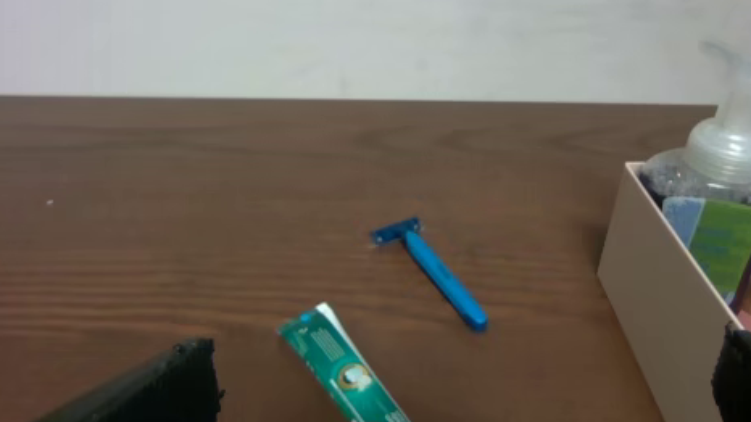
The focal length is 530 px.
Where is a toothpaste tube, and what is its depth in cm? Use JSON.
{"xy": [315, 335], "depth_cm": 29.8}
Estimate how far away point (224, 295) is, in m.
0.338
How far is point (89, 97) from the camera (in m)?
0.585
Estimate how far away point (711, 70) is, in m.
0.628
